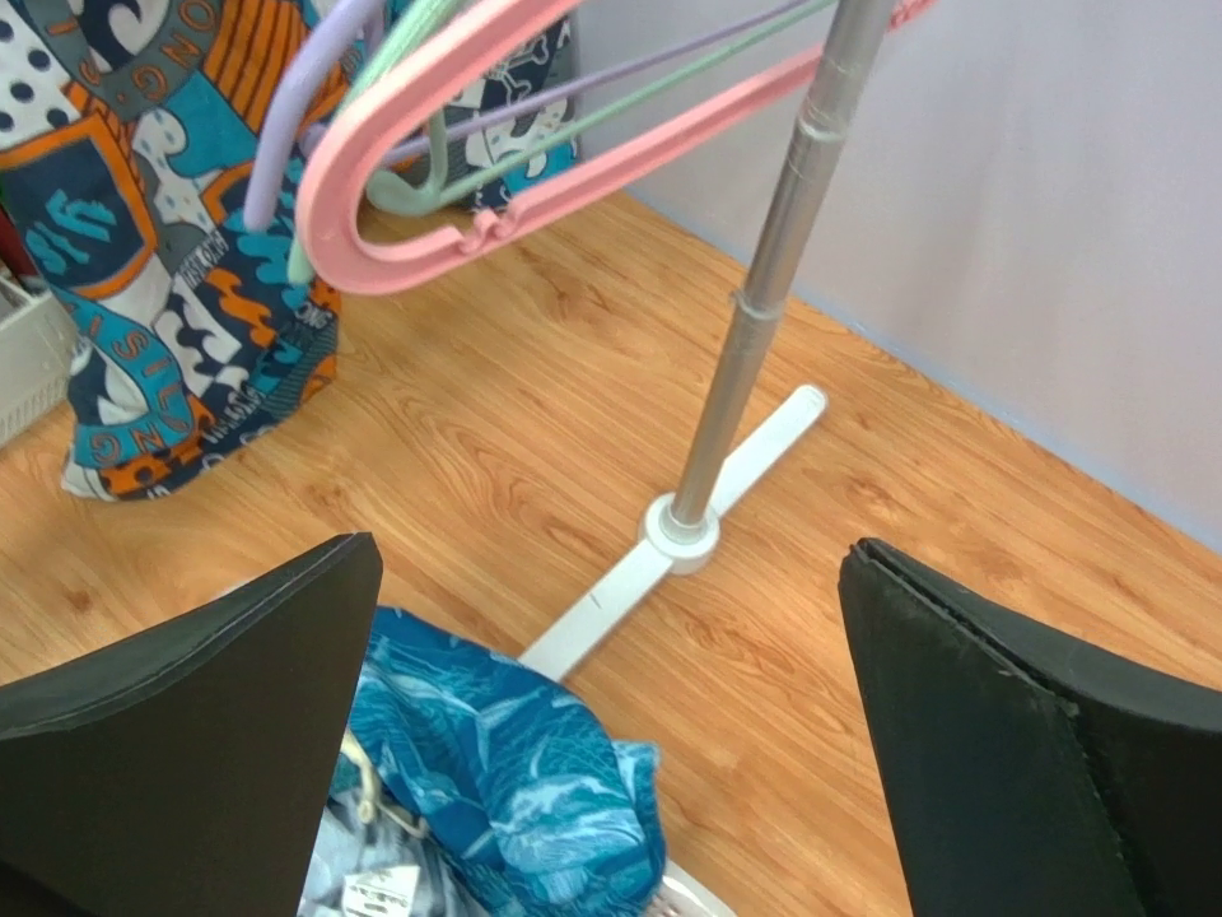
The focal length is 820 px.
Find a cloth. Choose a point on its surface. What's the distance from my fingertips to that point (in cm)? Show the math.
Where the fingertips would meet: at (601, 550), depth ~ 14.9 cm
Cloth: at (499, 762), depth ~ 40.5 cm
Ahead = object depth - fingertip depth = 40.5 - 14.9 = 25.6 cm
Right of the fingertips ~ -5.2 cm
Down from the fingertips ~ 13.5 cm
Total distance = sqrt(ahead**2 + right**2 + down**2) = sqrt(25.6**2 + (-5.2)**2 + 13.5**2) = 29.4 cm
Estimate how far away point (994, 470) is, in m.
0.713
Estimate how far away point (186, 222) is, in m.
0.530
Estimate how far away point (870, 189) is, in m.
0.676
